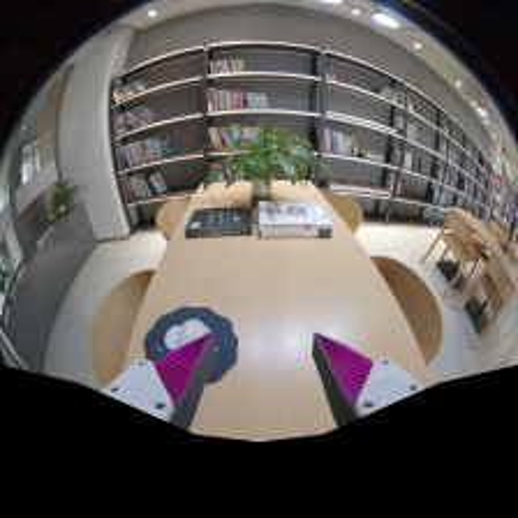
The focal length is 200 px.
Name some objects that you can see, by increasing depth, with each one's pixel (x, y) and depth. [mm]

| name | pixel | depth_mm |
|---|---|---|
| wooden chair | [114, 320] | 494 |
| wooden table | [276, 292] | 512 |
| wooden chair | [417, 301] | 537 |
| green potted plant | [276, 153] | 666 |
| white book | [271, 213] | 739 |
| black book | [230, 220] | 744 |
| wooden chair | [167, 218] | 989 |
| wooden chair | [350, 211] | 1038 |
| white book | [260, 98] | 1542 |
| white book | [156, 179] | 1948 |

